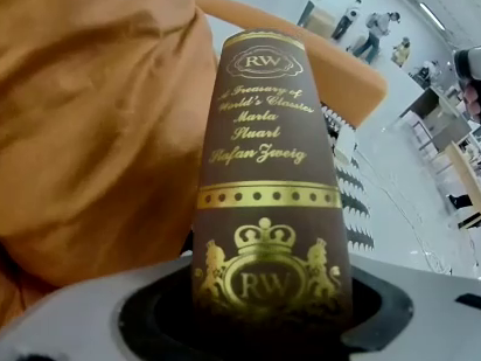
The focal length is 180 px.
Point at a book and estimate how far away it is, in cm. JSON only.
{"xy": [265, 173], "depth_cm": 7.1}
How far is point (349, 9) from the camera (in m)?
3.43
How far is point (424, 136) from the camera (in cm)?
218.6
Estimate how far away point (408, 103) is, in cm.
229.9
